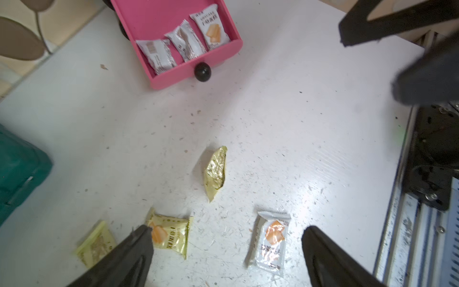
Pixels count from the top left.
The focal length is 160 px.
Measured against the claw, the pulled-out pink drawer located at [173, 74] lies left.
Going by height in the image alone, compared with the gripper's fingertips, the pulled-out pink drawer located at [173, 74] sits higher.
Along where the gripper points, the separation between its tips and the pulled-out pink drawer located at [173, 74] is 232mm.
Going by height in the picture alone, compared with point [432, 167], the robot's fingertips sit lower.
